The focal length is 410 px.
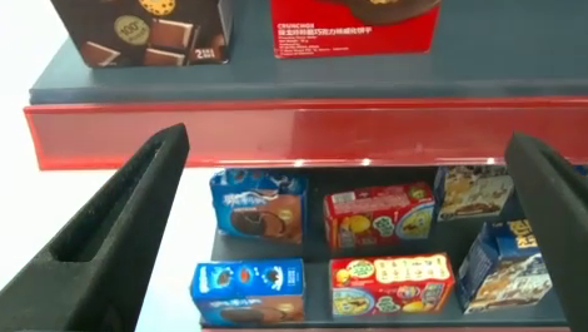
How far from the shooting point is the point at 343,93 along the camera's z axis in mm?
231

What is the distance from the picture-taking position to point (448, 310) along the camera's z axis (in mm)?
515

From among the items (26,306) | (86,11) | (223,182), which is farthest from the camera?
(223,182)

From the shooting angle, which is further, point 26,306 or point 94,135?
point 94,135

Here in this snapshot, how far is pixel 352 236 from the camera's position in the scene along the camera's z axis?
22.08 inches

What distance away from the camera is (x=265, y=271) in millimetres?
480

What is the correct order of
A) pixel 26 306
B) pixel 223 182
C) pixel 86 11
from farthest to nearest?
pixel 223 182
pixel 86 11
pixel 26 306

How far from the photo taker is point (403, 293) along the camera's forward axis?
19.04 inches

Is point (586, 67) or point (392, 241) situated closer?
point (586, 67)

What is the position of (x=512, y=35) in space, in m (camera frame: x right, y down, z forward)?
(0.140, -0.084, 0.256)

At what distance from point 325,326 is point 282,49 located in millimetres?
385

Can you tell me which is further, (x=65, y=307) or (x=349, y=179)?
(x=349, y=179)

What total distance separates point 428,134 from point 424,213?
0.337 meters

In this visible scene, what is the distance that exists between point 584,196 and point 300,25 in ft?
0.575

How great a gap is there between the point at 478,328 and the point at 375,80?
418 millimetres

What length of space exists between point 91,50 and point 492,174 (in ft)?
1.593

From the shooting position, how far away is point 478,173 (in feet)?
1.734

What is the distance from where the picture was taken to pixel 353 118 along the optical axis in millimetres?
229

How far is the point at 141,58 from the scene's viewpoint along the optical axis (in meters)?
0.243

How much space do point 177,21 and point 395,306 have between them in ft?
1.381

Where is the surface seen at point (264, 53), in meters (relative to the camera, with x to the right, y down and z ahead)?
(-0.018, -0.069, 0.252)

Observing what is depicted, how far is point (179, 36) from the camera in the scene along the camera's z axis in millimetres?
233

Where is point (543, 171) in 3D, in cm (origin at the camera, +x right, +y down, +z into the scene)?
(6.5, 0.1, 10.3)
